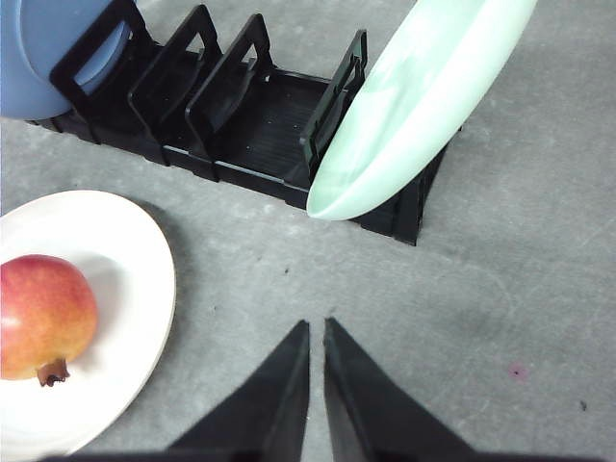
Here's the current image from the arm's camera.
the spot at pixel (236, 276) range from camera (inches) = 12.6
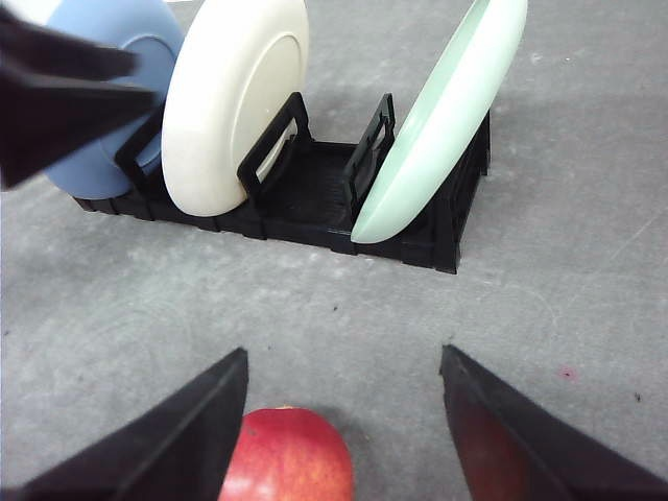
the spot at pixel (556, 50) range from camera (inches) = 19.5
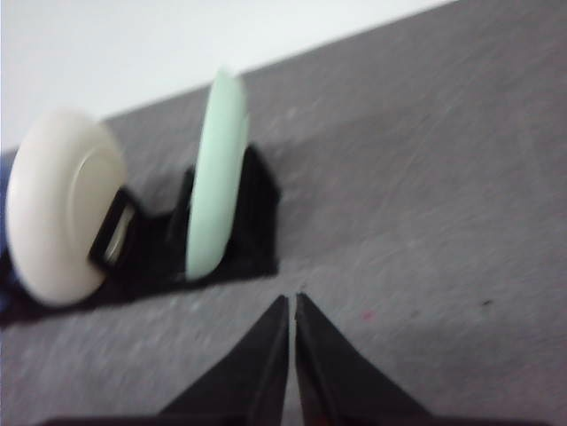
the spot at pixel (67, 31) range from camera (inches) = 27.8
